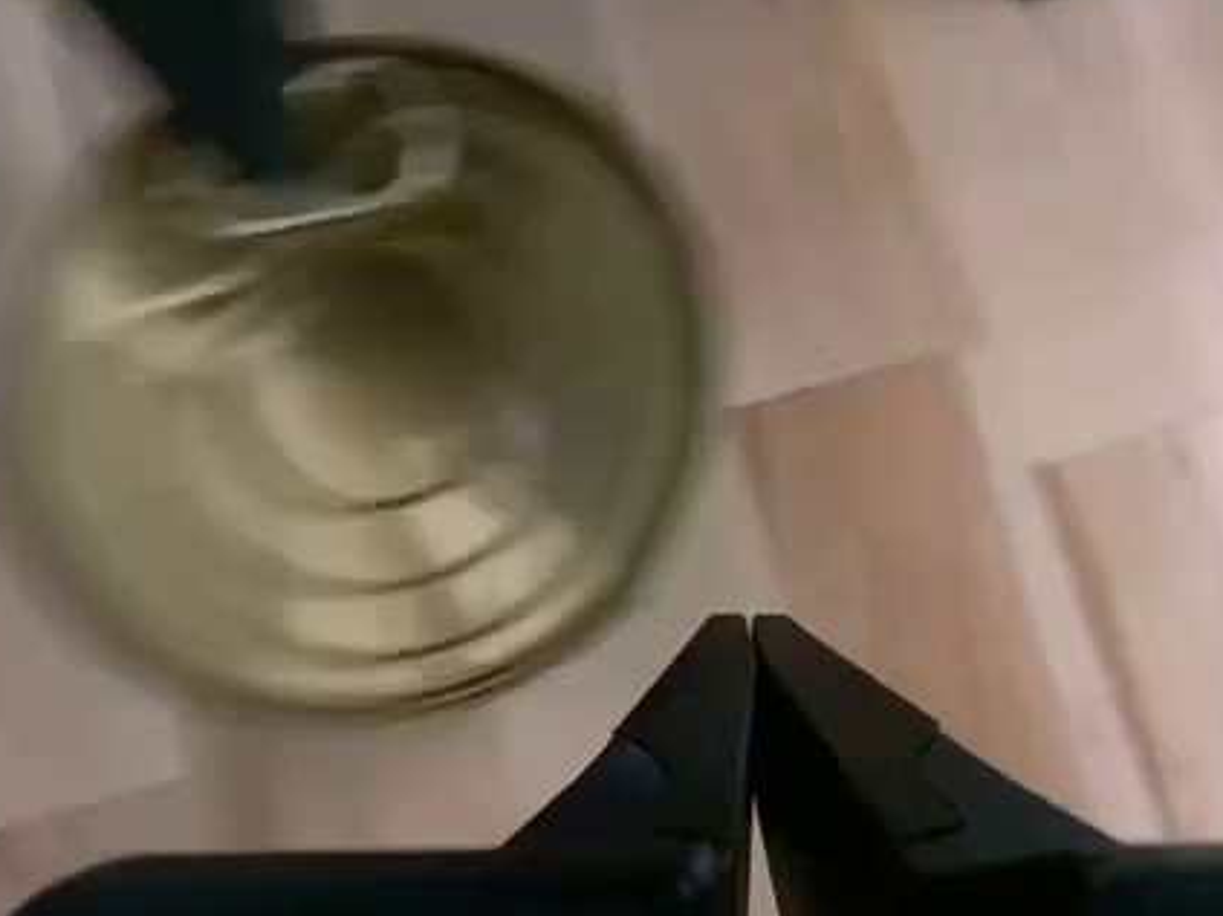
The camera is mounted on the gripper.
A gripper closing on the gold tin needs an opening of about 10.8 centimeters.
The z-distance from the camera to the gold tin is 14.1 centimeters.
